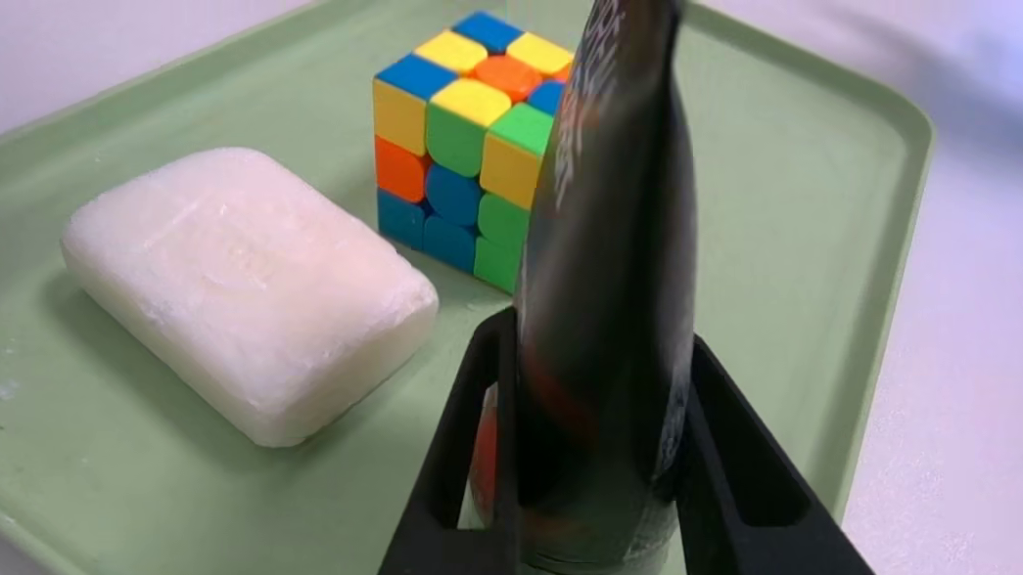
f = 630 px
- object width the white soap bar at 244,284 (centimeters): 8.5
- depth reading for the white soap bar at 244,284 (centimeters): 15.4
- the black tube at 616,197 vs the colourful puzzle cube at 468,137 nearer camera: black tube
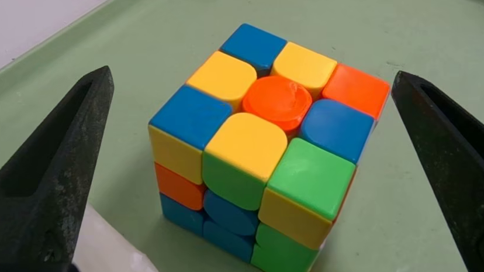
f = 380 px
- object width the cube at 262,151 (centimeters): 5.4
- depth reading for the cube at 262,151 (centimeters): 9.8
